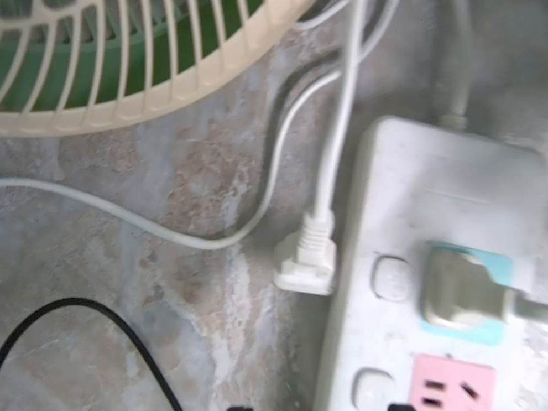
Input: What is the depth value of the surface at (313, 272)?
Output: About 14.7 centimetres
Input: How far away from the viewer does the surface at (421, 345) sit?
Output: About 13.7 centimetres
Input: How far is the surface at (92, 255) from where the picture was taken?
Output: About 17.3 centimetres
